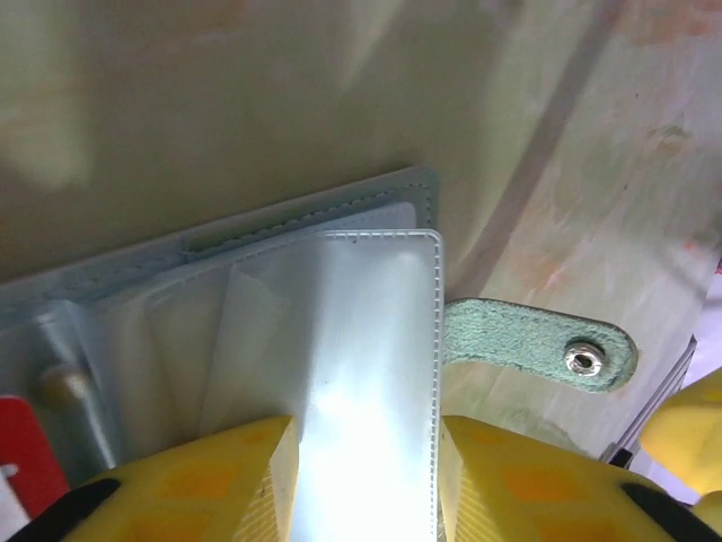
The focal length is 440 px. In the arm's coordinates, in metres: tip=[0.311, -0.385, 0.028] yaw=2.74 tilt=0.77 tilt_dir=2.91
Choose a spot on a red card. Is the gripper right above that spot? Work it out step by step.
Red card: at (20, 457)
Going straight down, the gripper lands at: (349, 397)
Error right in the image ≈ -0.056 m
Error up in the image ≈ 0.019 m, ignoring height (the point only appears below the landing spot because of the viewpoint)
Image right, in the arm's axes = (cos(yaw), sin(yaw)) = (cos(2.74), sin(2.74)) = (-0.920, 0.391)
Image up, in the arm's axes = (-sin(yaw), cos(yaw)) = (-0.391, -0.920)
Move = error right × image right + error up × image up = -0.056 × (-0.920, 0.391) + 0.019 × (-0.391, -0.920) = (0.044, -0.039) m
Goal = tip + move = (0.311, -0.385) + (0.044, -0.039) = (0.355, -0.424) m
Distance to move = √(0.044² + (-0.039)²) = 0.059 m
Lined up (within 0.02 m)? 0.059 ≥ 0.02, so no
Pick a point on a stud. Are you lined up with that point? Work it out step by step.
Stud: at (583, 359)
Going straight down, the gripper lands at: (349, 397)
Error right in the image ≈ 0.056 m
Error up in the image ≈ -0.001 m
Image right, in the arm's axes = (cos(yaw), sin(yaw)) = (cos(2.74), sin(2.74)) = (-0.920, 0.391)
Image up, in the arm's axes = (-sin(yaw), cos(yaw)) = (-0.391, -0.920)
Move = error right × image right + error up × image up = 0.056 × (-0.920, 0.391) + (-0.001) × (-0.391, -0.920) = (-0.051, 0.023) m
Goal = tip + move = (0.311, -0.385) + (-0.051, 0.023) = (0.260, -0.362) m
Distance to move = √((-0.051)² + 0.023²) = 0.056 m
Lined up (within 0.02 m)? 0.056 ≥ 0.02, so no
